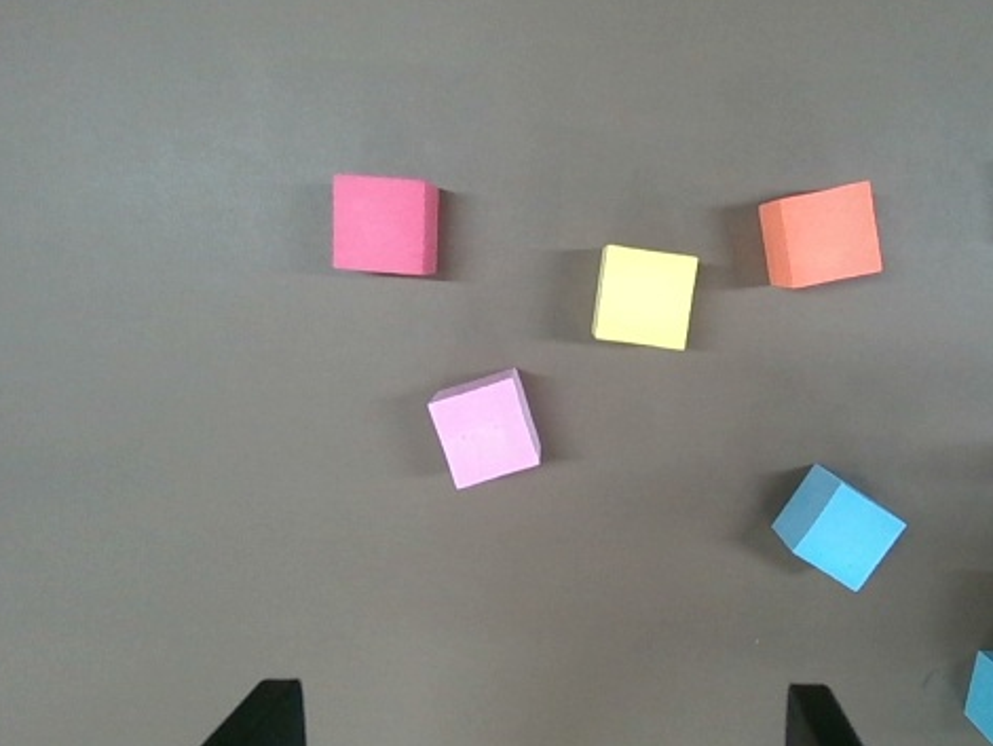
- If this photo were turned upside down, which would then appear higher in it: the pink foam cube at x=385, y=220 or the pale pink block at x=484, y=421?
- the pale pink block
- Which side of the orange block at x=822, y=237 would you tap to send it toward the middle of the picture, right or left?
- right
- Which horizontal direction in the camera image points from the orange block at x=822, y=237 toward the pale pink block at x=484, y=421: left or right?
- left
- Suppose the image is a map with north at the bottom. Is the pink foam cube at x=385, y=220 north of the light blue foam cube at x=831, y=527?
- no
- Which way does the pink foam cube at x=385, y=220 slide in the picture if it's pulled away from the light blue foam cube at x=831, y=527, left or right?
- left
- To put a marker next to the pale pink block at x=484, y=421 on the side farthest from the light blue foam cube at x=831, y=527, should it go on the left or right of the pale pink block at x=484, y=421 in the photo?
- left
